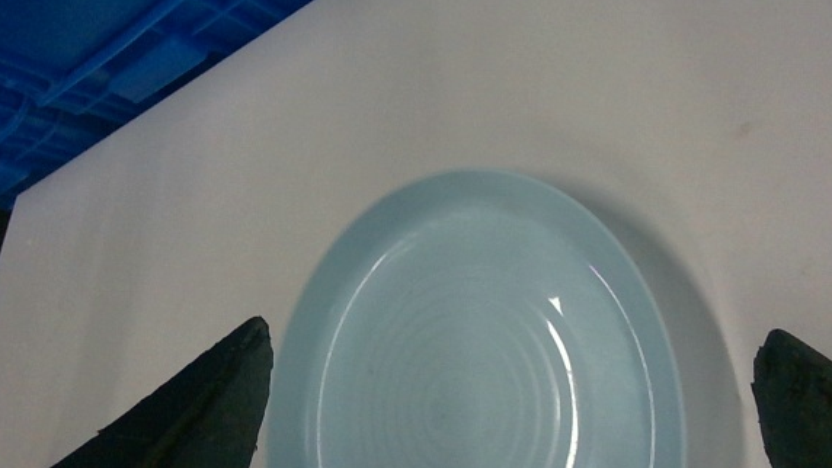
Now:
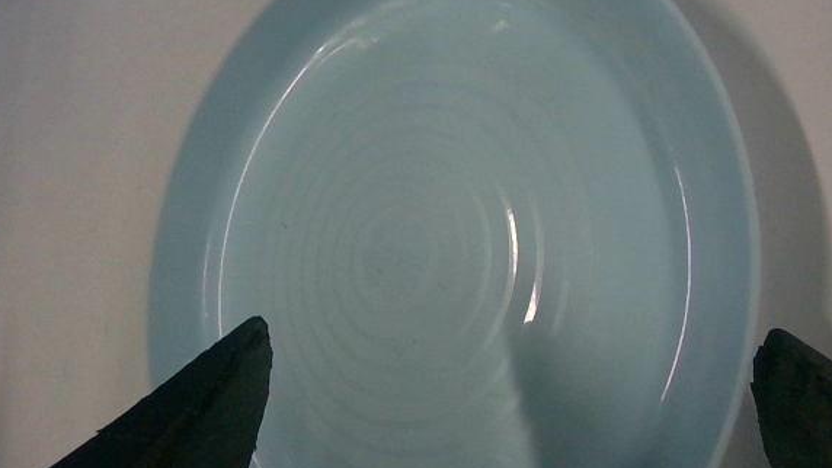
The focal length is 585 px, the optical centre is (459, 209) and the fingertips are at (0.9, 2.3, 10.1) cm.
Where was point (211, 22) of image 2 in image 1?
[312, 193]
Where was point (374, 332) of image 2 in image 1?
[438, 462]
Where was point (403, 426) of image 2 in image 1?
out of view
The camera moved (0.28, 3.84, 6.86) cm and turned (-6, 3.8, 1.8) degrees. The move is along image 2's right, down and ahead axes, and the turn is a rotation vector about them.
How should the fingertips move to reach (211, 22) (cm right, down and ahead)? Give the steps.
Match in image 1: (312, 193)
Lens distortion: small
With the camera's turn undone = (312, 193) rotated by (6, -3.8, -1.8) degrees = (267, 136)
Disparity in y = 136 - 22 = 114 px
Pixels from centre = 136 - 209 = -73 px
Depth = (focal length * move down - pixels from centre * move ahead) / disparity = (585 * 3.84 - (-73) * 6.86) / 114 = (2246.4 - (-500.78)) / 114 = 2747.18 / 114 = 24.1 cm
Right of the camera = (x - centre x) * depth / focal length = (211 - 459) * 24.1 / 585 = -10.2 cm
Down from the camera = (y - centre y) * depth / focal length = (22 - 209) * 24.1 / 585 = -7.7 cm
From the fingertips = (right, down, depth) - fingertips = (-10.2, -7.7, 24.1) - (0.9, 2.3, 10.1) = (-11.1, -10.0, 14.0) cm
Is that point where the fingertips would close? no
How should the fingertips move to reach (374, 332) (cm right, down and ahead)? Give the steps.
Match in image 1: (438, 462)
Lens distortion: small
With the camera's turn undone = (438, 462) rotated by (6, -3.8, -1.8) degrees = (407, 394)
Disparity in y = 394 - 332 = 62 px
Pixels from centre = 394 - 209 = 185 px
Depth = (focal length * move down - pixels from centre * move ahead) / disparity = (585 * 3.84 - 185 * 6.86) / 62 = (2246.4 - 1269.1) / 62 = 977.3 / 62 = 15.8 cm
Right of the camera = (x - centre x) * depth / focal length = (374 - 459) * 15.8 / 585 = -2.3 cm
Down from the camera = (y - centre y) * depth / focal length = (332 - 209) * 15.8 / 585 = 3.3 cm
From the fingertips = (right, down, depth) - fingertips = (-2.3, 3.3, 15.8) - (0.9, 2.3, 10.1) = (-3.2, 1.0, 5.7) cm
Is that point where the fingertips would close? no
